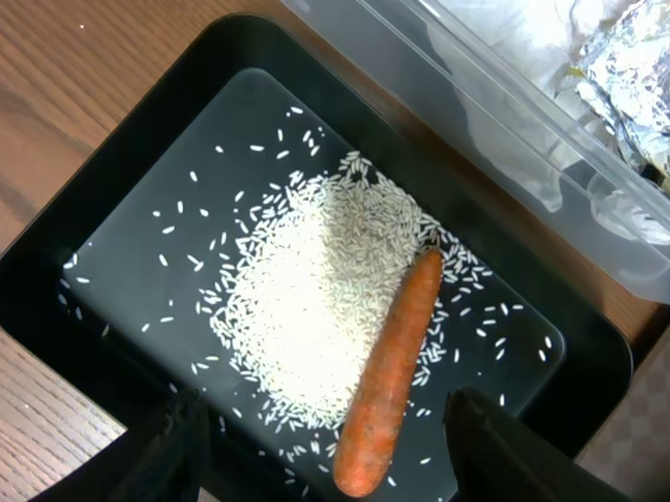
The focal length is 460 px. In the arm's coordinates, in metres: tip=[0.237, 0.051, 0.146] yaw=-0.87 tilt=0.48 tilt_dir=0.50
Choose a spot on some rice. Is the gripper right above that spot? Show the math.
Rice: at (307, 321)
Spot straight below the gripper: (291, 317)
Offset right in the picture ≈ 0.009 m
Offset up in the picture ≈ -0.002 m
Picture right, in the arm's axes = (cos(yaw), sin(yaw)) = (cos(-0.87), sin(-0.87)) = (0.645, -0.764)
Picture up, in the arm's axes = (-sin(yaw), cos(yaw)) = (0.764, 0.645)
Move = offset right · picture right + offset up · picture up = 0.009 · (0.645, -0.764) + (-0.002) · (0.764, 0.645) = (0.004, -0.008) m
New position = tip + move = (0.237, 0.051) + (0.004, -0.008) = (0.241, 0.043) m
Length of the move = √(0.004² + (-0.008)²) = 0.009 m
Lined up (within 0.02 m)? 0.009 < 0.02, so yes
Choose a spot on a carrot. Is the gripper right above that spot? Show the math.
Carrot: at (388, 368)
Spot straight below the gripper: (291, 317)
Offset right in the picture ≈ 0.048 m
Offset up in the picture ≈ -0.024 m
Picture right, in the arm's axes = (cos(yaw), sin(yaw)) = (cos(-0.87), sin(-0.87)) = (0.645, -0.764)
Picture up, in the arm's axes = (-sin(yaw), cos(yaw)) = (0.764, 0.645)
Move = offset right · picture right + offset up · picture up = 0.048 · (0.645, -0.764) + (-0.024) · (0.764, 0.645) = (0.013, -0.052) m
New position = tip + move = (0.237, 0.051) + (0.013, -0.052) = (0.250, -0.001) m
Length of the move = √(0.013² + (-0.052)²) = 0.054 m
Lined up (within 0.02 m)? 0.054 ≥ 0.02, so no
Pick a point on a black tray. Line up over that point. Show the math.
Black tray: at (56, 265)
Spot straight below the gripper: (291, 317)
Offset right in the picture ≈ -0.124 m
Offset up in the picture ≈ 0.027 m
Picture right, in the arm's axes = (cos(yaw), sin(yaw)) = (cos(-0.87), sin(-0.87)) = (0.645, -0.764)
Picture up, in the arm's axes = (-sin(yaw), cos(yaw)) = (0.764, 0.645)
Move = offset right · picture right + offset up · picture up = -0.124 · (0.645, -0.764) + 0.027 · (0.764, 0.645) = (-0.059, 0.112) m
New position = tip + move = (0.237, 0.051) + (-0.059, 0.112) = (0.178, 0.163) m
Length of the move = √((-0.059)² + 0.112²) = 0.127 m
Lined up already (within 0.02 m)? 0.127 ≥ 0.02, so no
